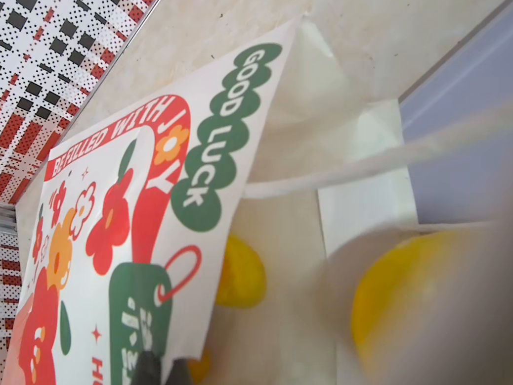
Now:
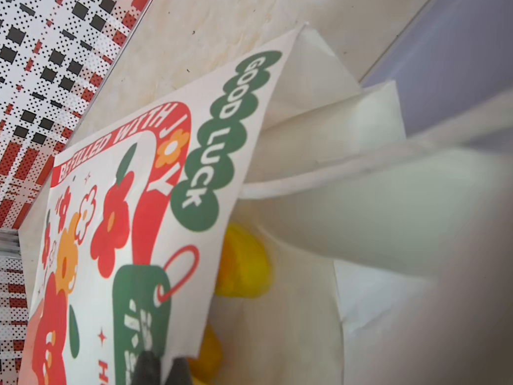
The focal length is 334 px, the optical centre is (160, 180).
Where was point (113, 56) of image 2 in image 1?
[128, 32]
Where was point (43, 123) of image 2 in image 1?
[48, 97]
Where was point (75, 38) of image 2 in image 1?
[90, 10]
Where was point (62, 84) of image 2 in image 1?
[72, 58]
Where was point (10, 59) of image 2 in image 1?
[19, 26]
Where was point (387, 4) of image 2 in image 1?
[449, 5]
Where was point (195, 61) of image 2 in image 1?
[222, 47]
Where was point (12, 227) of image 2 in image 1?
[9, 202]
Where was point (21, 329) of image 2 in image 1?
[13, 307]
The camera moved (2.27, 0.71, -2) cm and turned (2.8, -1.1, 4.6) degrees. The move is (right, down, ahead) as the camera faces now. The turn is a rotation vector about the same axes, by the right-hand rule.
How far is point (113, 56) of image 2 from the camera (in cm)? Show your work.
In image 1: (128, 32)
Lens distortion: small, but non-square pixels can throw off triangulation
Depth ≈ 58.5 cm
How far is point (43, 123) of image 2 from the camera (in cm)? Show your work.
In image 1: (48, 97)
Lens distortion: small
Without the rotation = (48, 97) rotated by (-2.8, 1.1, -4.6) degrees = (51, 123)
Disparity in x = 51 - 43 = 8 px, too small to triangulate
Depth ≈ 60.5 cm
